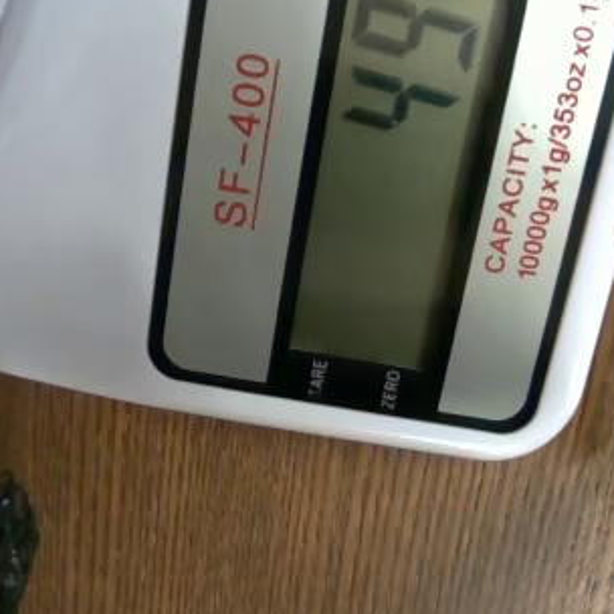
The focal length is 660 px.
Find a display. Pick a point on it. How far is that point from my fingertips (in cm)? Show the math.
Where the fingertips would meet: pixel (346, 526), depth ≈ 9.5 cm
Display: pixel (425, 13), depth ≈ 8.3 cm
Ahead = object depth - fingertip depth = 8.3 - 9.5 = -1.2 cm
Right of the fingertips ≈ 1.0 cm
Down from the fingertips ≈ -7.0 cm
Total distance = √(ahead² + right² + down²) = √((-1.2)² + 1.0² + (-7.0)²) = 7.2 cm
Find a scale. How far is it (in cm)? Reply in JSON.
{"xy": [314, 259], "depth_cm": 9.0}
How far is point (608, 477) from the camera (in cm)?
11.1
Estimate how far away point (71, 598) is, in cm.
12.9
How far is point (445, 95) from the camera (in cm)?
8.5
